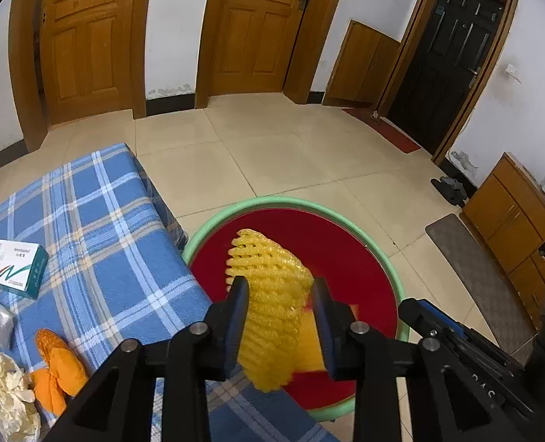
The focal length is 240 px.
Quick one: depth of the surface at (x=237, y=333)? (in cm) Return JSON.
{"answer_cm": 8.5}
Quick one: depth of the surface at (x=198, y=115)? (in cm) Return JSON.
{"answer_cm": 145.1}
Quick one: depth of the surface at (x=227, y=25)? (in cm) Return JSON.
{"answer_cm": 128.0}
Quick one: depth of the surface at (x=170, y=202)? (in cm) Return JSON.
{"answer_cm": 93.9}
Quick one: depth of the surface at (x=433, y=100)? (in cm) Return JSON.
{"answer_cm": 173.0}
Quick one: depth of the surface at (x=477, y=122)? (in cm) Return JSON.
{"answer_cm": 130.6}
